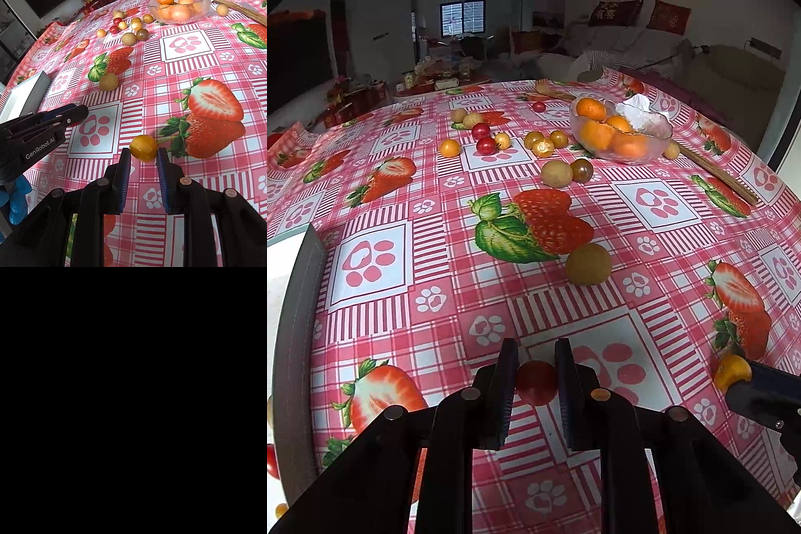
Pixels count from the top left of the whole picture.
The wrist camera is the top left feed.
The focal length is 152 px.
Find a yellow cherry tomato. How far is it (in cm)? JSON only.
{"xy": [144, 148], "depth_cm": 11.7}
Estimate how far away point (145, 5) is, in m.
0.367
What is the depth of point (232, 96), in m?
0.133
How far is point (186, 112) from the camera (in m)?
0.145
